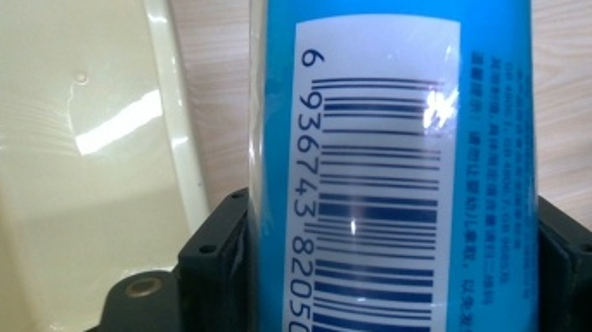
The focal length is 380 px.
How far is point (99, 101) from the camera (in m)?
0.278
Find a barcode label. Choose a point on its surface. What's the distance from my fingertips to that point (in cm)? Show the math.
Where the fingertips would meet: at (374, 211), depth ≈ 11.4 cm
Barcode label: at (374, 102), depth ≈ 5.9 cm
Ahead = object depth − fingertip depth = 5.9 − 11.4 = -5.5 cm
Right of the fingertips ≈ -0.5 cm
Down from the fingertips ≈ -2.1 cm
Total distance = √(ahead² + right² + down²) = √((-5.5)² + (-0.5)² + (-2.1)²) = 5.9 cm
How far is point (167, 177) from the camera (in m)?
0.295
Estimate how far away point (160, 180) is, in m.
0.294
